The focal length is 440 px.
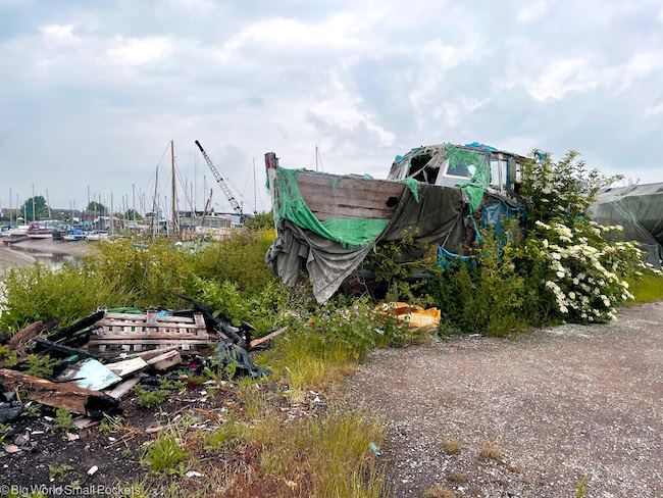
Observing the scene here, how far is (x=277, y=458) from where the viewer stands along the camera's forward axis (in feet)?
9.96

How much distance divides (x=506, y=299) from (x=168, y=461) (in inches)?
223

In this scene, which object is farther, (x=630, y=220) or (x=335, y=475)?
(x=630, y=220)

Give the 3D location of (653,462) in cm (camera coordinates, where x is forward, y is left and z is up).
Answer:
(328, -241, -160)

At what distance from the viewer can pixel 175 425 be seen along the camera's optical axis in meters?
3.59

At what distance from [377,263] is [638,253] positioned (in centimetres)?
521

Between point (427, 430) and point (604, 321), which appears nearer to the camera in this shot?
point (427, 430)

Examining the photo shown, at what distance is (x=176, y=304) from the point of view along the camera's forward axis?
7402mm

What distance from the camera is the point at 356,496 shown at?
2.63 m

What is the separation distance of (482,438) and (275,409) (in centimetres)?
177

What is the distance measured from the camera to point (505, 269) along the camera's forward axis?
7.11 m

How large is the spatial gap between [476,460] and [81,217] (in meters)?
83.0

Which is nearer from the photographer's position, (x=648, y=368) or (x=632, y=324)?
(x=648, y=368)

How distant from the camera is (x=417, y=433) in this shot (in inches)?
143

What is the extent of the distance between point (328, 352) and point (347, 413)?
5.92 ft

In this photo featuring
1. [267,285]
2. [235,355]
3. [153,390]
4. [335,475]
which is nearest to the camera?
[335,475]

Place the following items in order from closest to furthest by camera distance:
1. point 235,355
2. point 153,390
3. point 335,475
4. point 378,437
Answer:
point 335,475, point 378,437, point 153,390, point 235,355

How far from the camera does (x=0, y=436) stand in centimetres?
328

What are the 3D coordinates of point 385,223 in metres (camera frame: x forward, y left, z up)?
(7.79, -0.95, 0.44)

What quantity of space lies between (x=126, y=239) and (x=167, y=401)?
478 cm

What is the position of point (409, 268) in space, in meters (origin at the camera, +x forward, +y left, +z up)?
(7.76, -1.38, -0.35)

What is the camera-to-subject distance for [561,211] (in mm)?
8422

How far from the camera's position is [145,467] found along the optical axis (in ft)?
9.88
